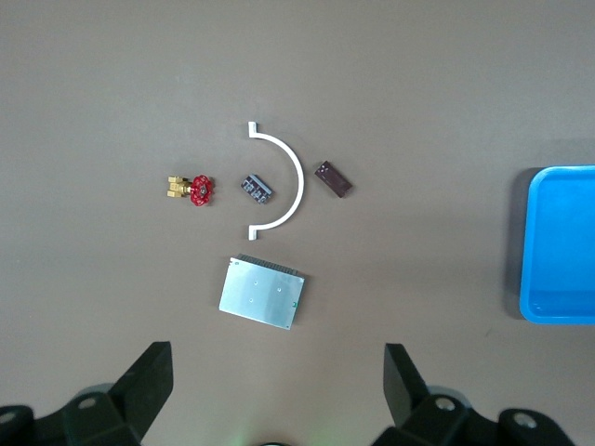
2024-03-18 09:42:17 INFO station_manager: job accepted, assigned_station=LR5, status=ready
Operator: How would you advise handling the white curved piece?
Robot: Grasp it gently near the middle of its curve and avoid bending it.
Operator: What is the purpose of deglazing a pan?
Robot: To loosen browned bits for a sauce
Operator: If I'm looking through this camera, how far away is the spot at [332, 177]?
Robot: 59.6 centimeters
Operator: Camera distance of the grey metal box at [264, 295]?
Robot: 62.1 centimeters
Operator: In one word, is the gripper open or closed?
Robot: Open
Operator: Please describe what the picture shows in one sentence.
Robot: A view from above a plain grey surface shows a brass valve with a red handwheel, a white curved piece, two small dark blocks, a silver metal box and part of a blue tray, with black gripper fingers at the bottom edge.
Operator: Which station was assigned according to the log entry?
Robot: Station LR5
